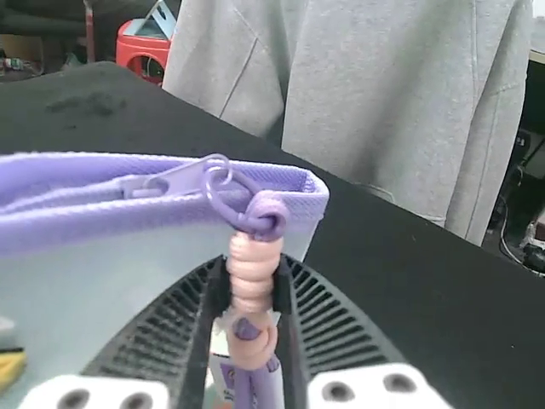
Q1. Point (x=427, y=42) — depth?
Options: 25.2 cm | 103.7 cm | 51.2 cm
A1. 51.2 cm

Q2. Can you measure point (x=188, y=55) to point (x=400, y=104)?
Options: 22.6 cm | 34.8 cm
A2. 34.8 cm

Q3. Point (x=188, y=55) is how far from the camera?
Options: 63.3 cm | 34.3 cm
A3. 63.3 cm

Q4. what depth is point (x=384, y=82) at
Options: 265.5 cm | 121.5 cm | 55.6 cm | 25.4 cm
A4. 55.6 cm

